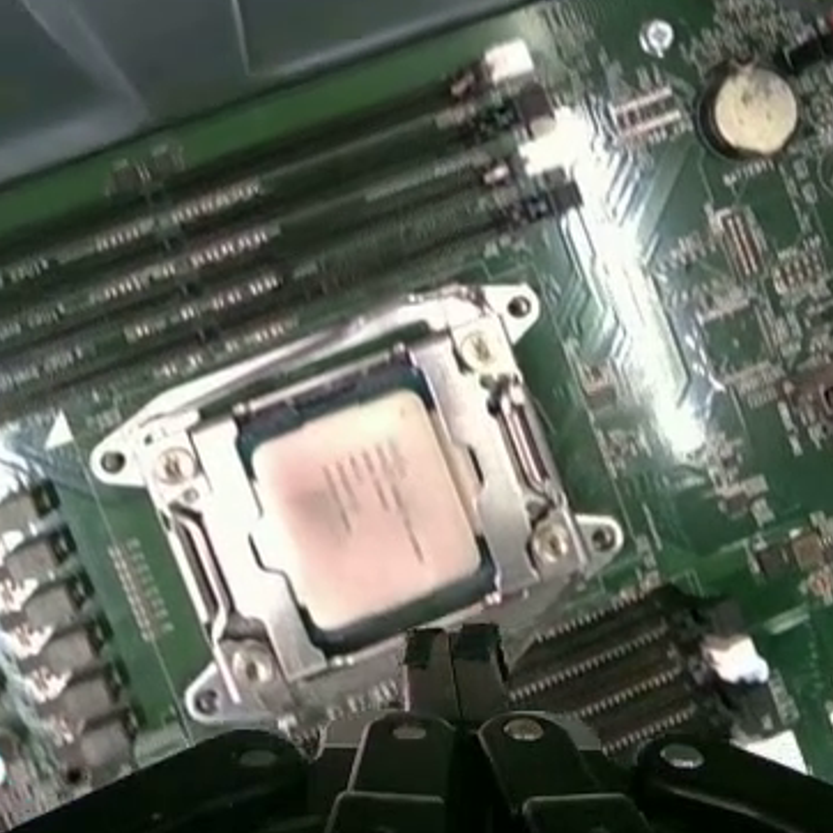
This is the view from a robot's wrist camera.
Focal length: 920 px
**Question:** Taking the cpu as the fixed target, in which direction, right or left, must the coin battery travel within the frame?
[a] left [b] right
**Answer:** [a] left

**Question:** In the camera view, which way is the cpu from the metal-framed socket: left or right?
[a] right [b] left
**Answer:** [a] right

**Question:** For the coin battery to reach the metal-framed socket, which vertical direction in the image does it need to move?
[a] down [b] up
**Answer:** [a] down

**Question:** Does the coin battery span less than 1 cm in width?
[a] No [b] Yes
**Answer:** [a] No

